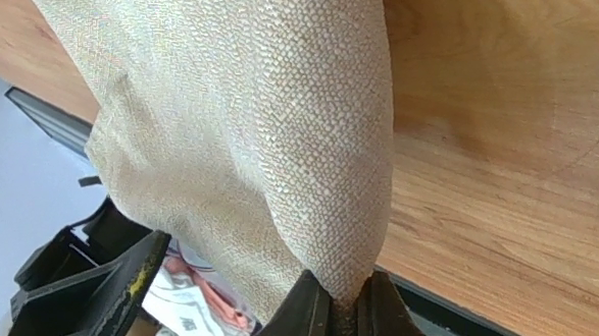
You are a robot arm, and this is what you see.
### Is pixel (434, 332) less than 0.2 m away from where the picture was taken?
no

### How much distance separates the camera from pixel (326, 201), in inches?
5.1 in

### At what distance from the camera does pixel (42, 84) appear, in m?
0.562 m

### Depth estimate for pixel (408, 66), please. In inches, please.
6.1 in

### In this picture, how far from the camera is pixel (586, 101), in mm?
121 mm

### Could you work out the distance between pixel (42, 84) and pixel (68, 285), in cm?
37.5 cm

